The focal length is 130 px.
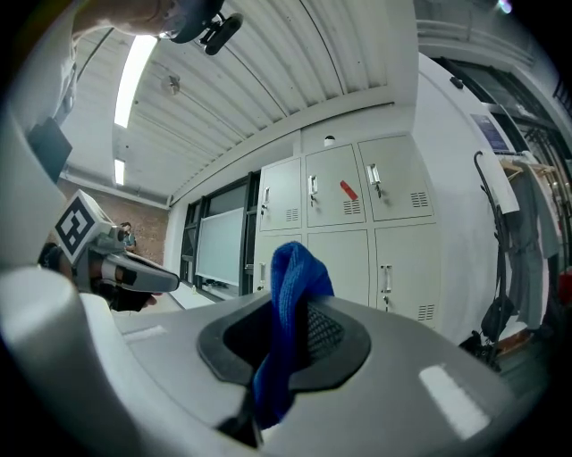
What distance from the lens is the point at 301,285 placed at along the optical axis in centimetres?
8.8

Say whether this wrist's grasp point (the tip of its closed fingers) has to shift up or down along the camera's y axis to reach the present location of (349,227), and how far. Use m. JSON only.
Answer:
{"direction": "up", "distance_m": 0.049}

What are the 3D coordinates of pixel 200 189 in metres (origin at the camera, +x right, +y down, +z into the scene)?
(-2.195, -0.925, 3.003)

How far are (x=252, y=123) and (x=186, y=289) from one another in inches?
151.98

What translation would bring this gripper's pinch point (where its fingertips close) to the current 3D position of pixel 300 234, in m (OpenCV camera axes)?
(0.069, -0.014, 0.531)

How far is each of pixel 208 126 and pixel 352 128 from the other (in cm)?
215.5

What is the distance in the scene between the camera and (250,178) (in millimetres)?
2121

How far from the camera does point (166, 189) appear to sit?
10.652 ft

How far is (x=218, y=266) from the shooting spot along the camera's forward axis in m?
2.35

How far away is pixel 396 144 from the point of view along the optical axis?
0.49m

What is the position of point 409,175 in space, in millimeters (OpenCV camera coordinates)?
(528, -220, 444)

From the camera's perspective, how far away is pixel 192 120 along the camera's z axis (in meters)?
1.55

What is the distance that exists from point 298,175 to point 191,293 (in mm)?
3485

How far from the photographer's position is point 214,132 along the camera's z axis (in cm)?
188.4

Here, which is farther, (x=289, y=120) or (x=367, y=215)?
(x=289, y=120)

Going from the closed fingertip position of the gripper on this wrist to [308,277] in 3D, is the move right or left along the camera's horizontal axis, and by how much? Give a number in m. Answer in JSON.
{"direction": "right", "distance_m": 0.022}

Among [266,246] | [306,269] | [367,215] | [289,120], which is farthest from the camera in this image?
[289,120]

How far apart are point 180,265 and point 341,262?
13.598 ft

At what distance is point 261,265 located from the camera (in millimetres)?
706

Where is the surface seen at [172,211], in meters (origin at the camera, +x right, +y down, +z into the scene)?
(-3.623, -0.476, 3.460)

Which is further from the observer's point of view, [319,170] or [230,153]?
[230,153]

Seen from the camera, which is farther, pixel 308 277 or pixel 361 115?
pixel 361 115

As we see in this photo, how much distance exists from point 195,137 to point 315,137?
7.145 feet

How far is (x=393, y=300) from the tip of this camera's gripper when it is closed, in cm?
54.2

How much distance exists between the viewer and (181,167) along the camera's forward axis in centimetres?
258.3

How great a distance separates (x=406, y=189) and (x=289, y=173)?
60.0 cm

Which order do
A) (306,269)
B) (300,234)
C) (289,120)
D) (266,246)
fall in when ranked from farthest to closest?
(289,120)
(266,246)
(300,234)
(306,269)
